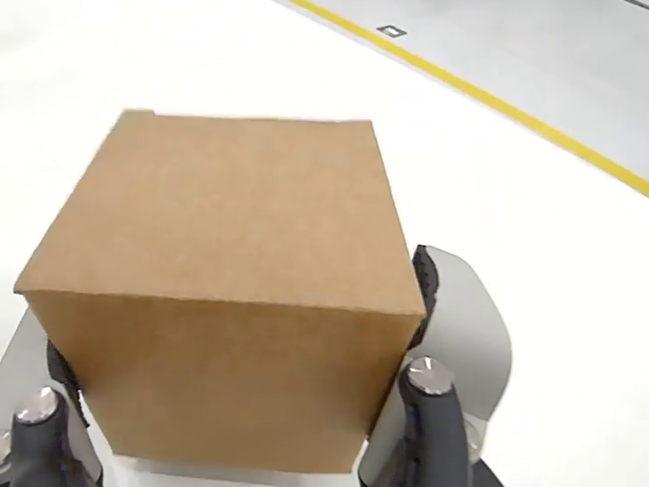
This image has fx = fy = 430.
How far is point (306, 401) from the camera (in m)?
0.105
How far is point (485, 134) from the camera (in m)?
0.324
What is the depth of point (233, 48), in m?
0.393
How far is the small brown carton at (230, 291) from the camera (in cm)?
8.3
